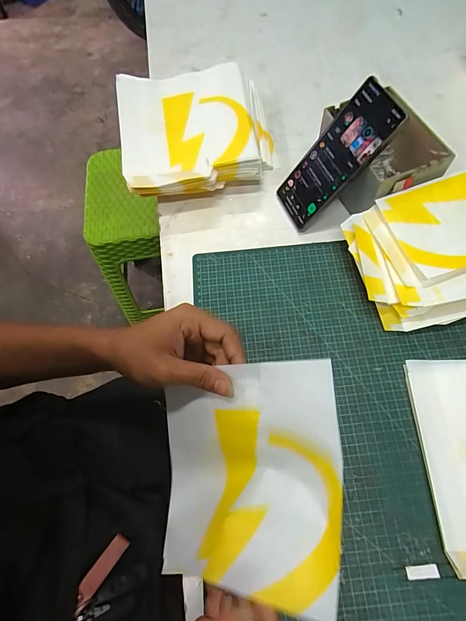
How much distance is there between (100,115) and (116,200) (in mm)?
1305

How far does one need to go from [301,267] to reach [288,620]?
13.92 inches

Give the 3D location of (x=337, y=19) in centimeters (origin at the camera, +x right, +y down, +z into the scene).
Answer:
(19.7, -54.5, 65.5)

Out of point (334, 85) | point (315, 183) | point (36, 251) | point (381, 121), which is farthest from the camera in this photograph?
point (36, 251)

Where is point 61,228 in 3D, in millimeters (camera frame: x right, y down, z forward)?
(-685, -324, 1378)

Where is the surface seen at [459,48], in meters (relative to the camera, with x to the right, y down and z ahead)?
(0.393, -0.452, 0.596)

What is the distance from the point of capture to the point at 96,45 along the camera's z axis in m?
2.017

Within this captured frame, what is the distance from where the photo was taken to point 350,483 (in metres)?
0.312

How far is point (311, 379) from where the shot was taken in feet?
0.798

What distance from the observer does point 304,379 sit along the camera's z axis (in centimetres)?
24.6

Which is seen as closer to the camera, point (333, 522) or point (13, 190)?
point (333, 522)

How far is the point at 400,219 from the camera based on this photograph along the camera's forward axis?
380mm

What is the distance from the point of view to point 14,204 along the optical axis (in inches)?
59.50

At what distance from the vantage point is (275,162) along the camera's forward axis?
51.9 centimetres

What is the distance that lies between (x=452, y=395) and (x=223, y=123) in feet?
1.549

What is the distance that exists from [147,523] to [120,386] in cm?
18.7

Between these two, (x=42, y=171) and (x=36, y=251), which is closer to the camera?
(x=36, y=251)

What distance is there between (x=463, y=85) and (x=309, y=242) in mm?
422

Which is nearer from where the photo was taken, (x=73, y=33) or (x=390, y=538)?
(x=390, y=538)

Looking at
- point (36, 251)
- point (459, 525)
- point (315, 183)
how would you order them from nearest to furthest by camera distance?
point (459, 525)
point (315, 183)
point (36, 251)

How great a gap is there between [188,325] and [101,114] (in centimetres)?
192.6

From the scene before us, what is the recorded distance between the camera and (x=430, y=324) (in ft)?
1.200

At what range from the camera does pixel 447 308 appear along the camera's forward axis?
363mm
